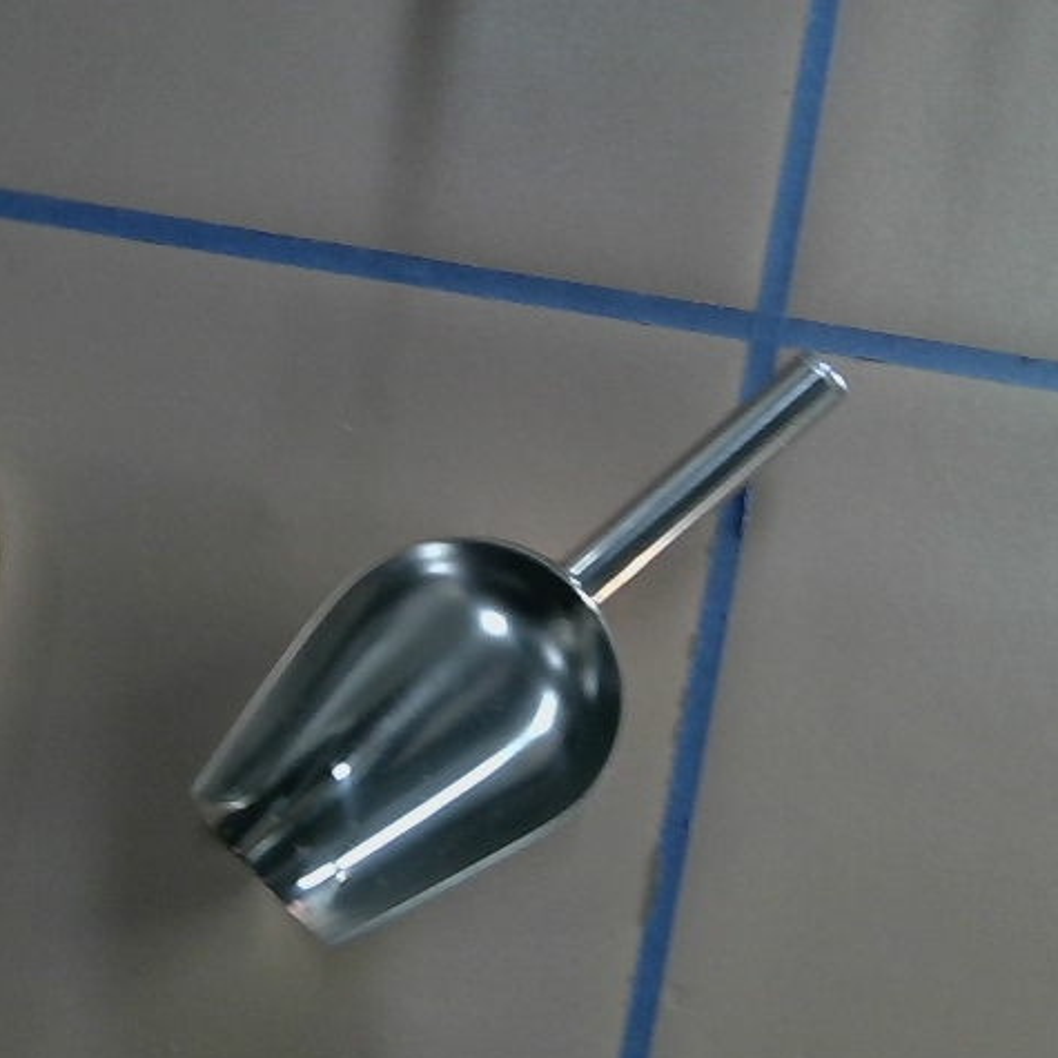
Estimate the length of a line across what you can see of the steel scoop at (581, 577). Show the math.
Actual span ≈ 23.6 cm
Edges: (262, 879), (812, 361)
Apparent span = sqrt((812 - 262)^2 + (879 - 361)^2) = 756 px
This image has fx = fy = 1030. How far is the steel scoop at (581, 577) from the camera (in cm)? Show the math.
Depth = focal length * actual span / apparent span = 1030 * 23.6 / 756 = 32.2 cm
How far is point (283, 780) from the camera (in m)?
0.325
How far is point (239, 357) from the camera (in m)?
0.349
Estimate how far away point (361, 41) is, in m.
0.348
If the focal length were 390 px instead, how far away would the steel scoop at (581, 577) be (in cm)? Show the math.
Depth = focal length * actual span / apparent span = 390 * 23.6 / 756 = 12.2 cm
